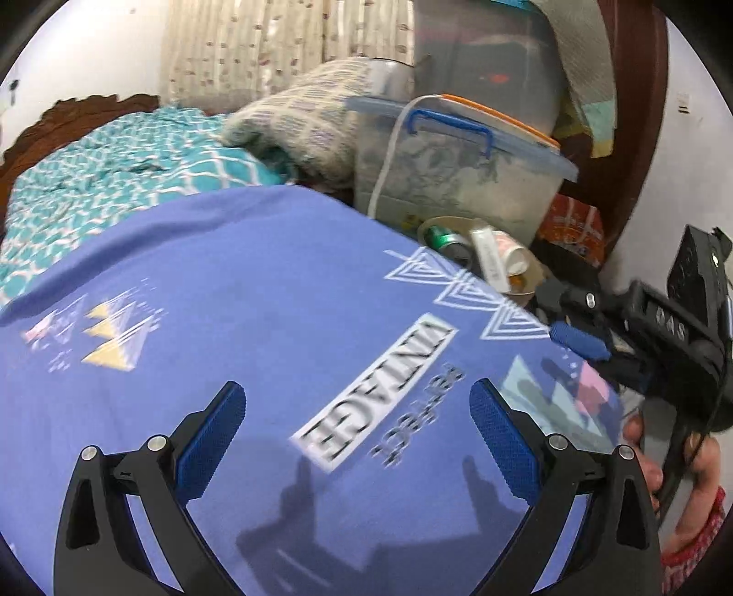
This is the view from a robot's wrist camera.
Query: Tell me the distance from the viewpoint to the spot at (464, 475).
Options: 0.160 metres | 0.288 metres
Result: 0.160 metres
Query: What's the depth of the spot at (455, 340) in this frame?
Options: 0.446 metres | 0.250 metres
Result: 0.250 metres
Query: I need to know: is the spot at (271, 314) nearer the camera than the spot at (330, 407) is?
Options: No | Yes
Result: No
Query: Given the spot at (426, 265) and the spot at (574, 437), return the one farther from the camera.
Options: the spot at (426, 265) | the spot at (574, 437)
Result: the spot at (426, 265)
